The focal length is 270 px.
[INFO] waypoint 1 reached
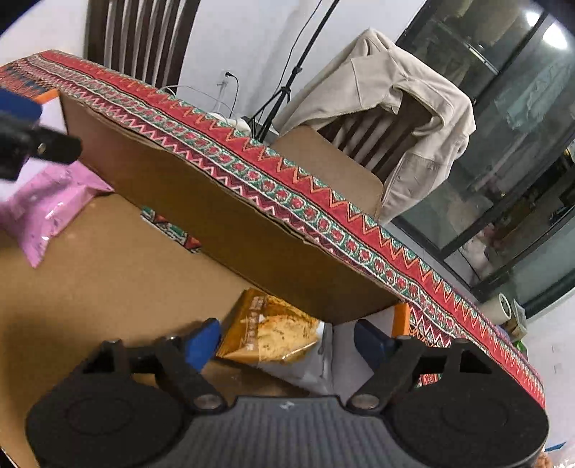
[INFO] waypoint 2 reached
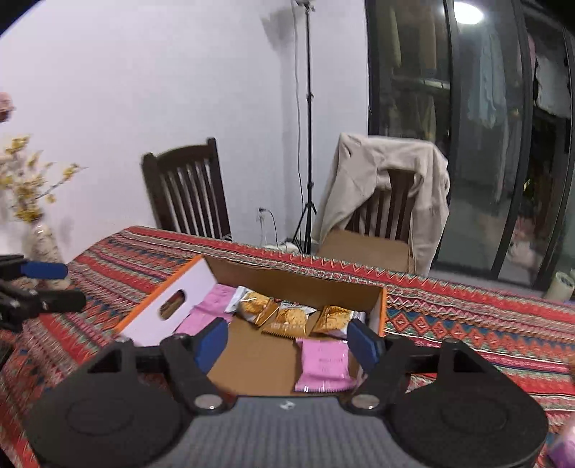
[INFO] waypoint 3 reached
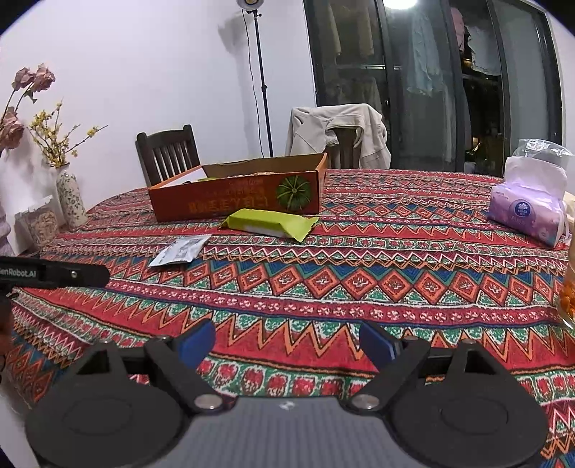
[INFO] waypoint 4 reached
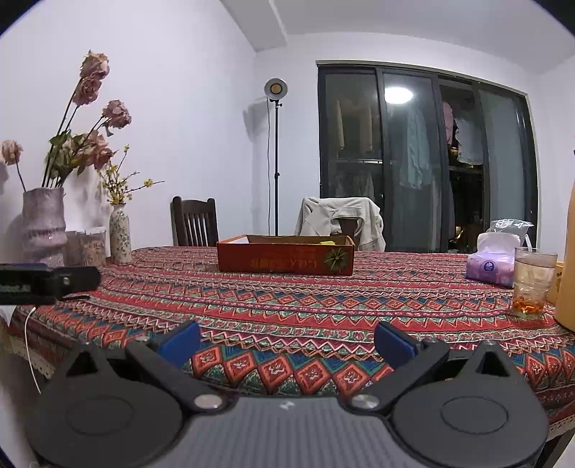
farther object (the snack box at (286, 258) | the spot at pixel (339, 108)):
the spot at pixel (339, 108)
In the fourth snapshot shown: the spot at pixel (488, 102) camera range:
176.4 cm
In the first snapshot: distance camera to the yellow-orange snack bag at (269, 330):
15.9 cm
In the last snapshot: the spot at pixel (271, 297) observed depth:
45.8 cm
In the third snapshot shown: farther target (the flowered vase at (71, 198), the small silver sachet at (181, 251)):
the flowered vase
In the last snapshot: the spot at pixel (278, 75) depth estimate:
208.2 cm
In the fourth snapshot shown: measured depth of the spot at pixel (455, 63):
168.6 cm
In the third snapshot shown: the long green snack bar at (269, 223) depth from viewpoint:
36.0 cm
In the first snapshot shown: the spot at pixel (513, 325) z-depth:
139.9 cm
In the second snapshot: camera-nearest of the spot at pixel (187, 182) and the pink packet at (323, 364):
the pink packet at (323, 364)
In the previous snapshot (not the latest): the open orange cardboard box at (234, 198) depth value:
43.5 cm
